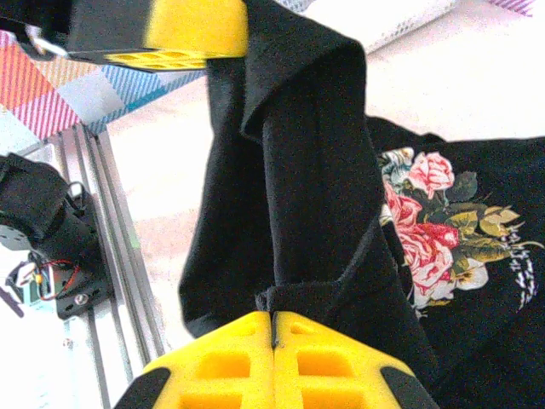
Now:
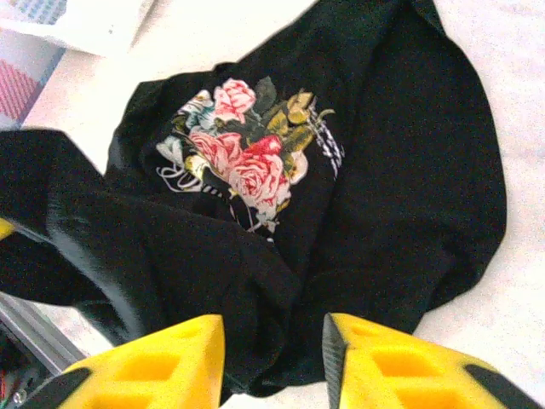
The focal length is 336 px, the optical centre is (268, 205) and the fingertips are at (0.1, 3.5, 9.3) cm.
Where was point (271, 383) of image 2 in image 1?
out of view
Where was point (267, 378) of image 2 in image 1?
out of view
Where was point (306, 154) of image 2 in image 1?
[488, 269]
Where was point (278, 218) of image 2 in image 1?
[429, 312]
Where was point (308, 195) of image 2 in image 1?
[475, 310]
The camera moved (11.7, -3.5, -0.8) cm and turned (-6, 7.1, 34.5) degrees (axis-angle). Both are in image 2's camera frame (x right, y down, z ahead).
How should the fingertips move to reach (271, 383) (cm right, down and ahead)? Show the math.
Match in image 1: out of view, so can't triangulate
Depth by eye ~ 28.0 cm
Right of the camera ~ 0.2 cm
Down from the camera ~ 15.0 cm
Offset = (right, down, depth) - fingertips = (0.2, 15.0, 28.0) - (0.1, 3.5, 9.3) = (0.1, 11.5, 18.7) cm
Between the fingers? no
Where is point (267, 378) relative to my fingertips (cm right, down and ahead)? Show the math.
Match in image 1: out of view, so can't triangulate
Depth by eye ~ 27.9 cm
Right of the camera = (x - centre x) * depth / focal length = (267 - 268) * 27.9 / 336 = -0.1 cm
Down from the camera = (y - centre y) * depth / focal length = (378 - 205) * 27.9 / 336 = 14.4 cm
Offset = (right, down, depth) - fingertips = (-0.1, 14.4, 27.9) - (0.1, 3.5, 9.3) = (-0.2, 10.9, 18.6) cm
Between the fingers? no
